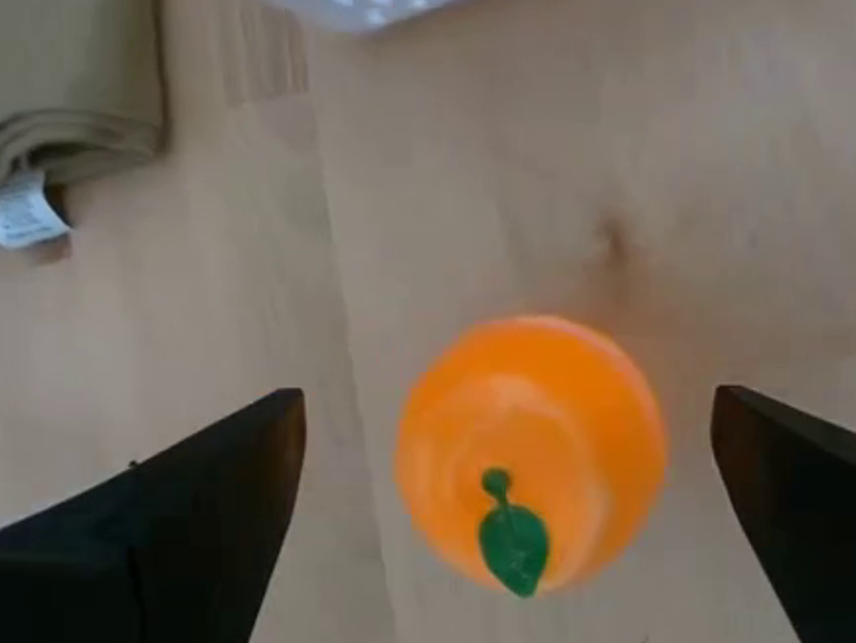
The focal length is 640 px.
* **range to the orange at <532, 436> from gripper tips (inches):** 0.3
